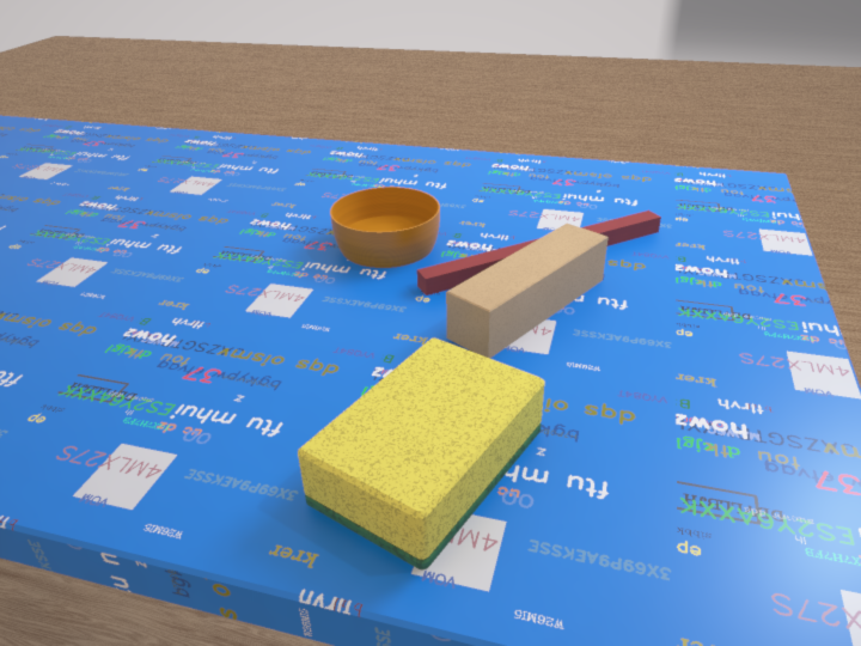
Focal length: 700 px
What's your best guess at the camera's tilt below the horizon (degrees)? 33°
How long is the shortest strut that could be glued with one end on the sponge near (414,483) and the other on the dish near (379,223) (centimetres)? 14.0 centimetres
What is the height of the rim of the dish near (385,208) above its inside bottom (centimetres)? 2.4 centimetres
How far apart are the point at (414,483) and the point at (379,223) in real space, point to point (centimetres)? 31.6 centimetres
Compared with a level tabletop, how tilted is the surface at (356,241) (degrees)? 87°
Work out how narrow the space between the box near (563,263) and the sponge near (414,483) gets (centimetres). 3.7 centimetres
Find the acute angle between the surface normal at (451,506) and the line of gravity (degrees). 90°
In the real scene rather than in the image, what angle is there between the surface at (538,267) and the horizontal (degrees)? 0°
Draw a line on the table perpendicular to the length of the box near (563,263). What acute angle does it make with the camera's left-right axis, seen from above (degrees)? 45°
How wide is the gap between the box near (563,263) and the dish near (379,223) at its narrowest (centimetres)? 8.1 centimetres
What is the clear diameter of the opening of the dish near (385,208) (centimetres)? 8.2 centimetres
